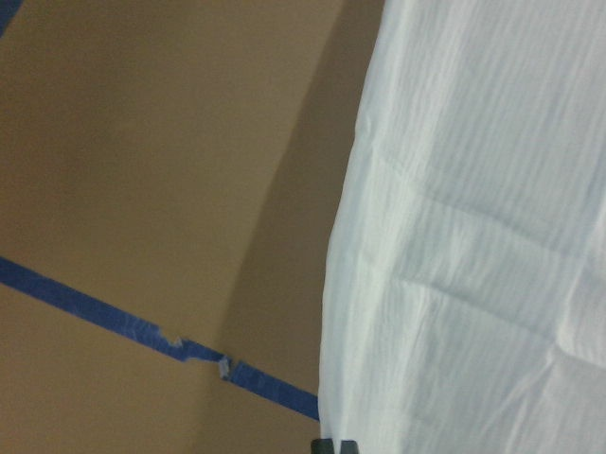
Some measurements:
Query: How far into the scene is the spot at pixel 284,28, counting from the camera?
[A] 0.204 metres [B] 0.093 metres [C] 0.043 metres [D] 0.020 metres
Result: A
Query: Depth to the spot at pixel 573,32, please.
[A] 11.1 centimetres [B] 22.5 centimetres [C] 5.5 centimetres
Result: B
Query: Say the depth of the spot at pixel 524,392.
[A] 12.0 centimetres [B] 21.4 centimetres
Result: B
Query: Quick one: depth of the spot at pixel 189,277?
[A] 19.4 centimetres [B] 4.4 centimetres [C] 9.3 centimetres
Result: A
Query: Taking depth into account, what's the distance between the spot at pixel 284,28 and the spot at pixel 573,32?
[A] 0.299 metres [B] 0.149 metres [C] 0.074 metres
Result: B
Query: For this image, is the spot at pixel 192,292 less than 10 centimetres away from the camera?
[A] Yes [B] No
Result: B
